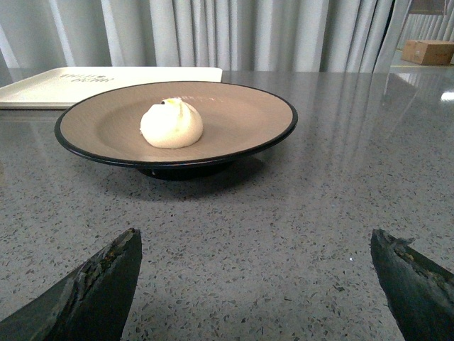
Query: Tell me if the bun is on the right or left side of the gripper as shown in the photo.
Result: left
Query: Given the fingertips' 12 cm straight-line range, does the plate at column 240, row 113 lie in range?
Result: no
Query: Moving 7 cm along the pointing direction, do the gripper's fingertips overshoot the bun?
Result: no
